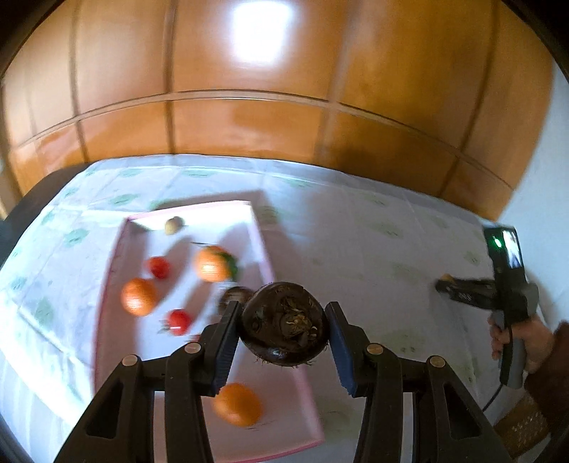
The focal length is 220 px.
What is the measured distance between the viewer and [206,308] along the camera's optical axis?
0.703 ft

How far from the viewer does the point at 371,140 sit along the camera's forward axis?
0.44 m

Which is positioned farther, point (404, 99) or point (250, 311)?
point (404, 99)

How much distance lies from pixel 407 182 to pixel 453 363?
0.47m

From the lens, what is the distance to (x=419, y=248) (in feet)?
1.14

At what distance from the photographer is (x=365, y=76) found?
33.3 cm

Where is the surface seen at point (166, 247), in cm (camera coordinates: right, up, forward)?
(-15.5, 0.1, 26.2)

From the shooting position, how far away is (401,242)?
13.70 inches

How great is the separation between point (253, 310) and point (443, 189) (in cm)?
66.3

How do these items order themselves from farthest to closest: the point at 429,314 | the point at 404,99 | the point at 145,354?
the point at 404,99
the point at 429,314
the point at 145,354

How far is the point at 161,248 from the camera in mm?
260

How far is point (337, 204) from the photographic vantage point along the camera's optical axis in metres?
0.39

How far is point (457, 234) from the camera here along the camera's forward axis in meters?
0.41

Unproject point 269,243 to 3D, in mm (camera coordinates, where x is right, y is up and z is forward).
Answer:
(-19, 7, 296)

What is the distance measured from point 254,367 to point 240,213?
20.8 centimetres

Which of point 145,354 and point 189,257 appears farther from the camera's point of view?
point 189,257

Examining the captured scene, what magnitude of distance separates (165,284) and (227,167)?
0.29 m
